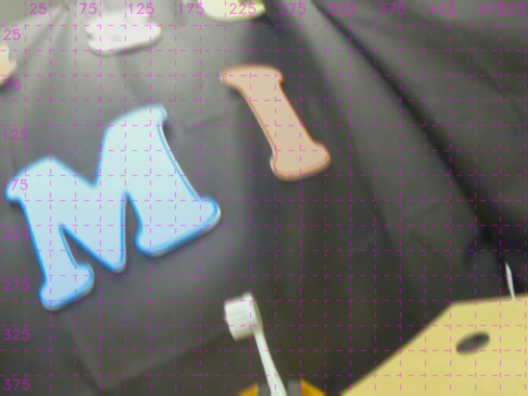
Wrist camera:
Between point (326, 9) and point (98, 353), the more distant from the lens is point (326, 9).
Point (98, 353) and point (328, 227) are 0.541 m apart.
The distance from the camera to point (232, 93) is 0.818 m.
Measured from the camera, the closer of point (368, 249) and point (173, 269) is point (173, 269).
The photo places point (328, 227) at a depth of 0.723 m.
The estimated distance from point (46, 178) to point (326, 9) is 1.120 m.
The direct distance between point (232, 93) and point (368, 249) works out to 0.537 m.
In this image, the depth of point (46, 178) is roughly 0.584 m.
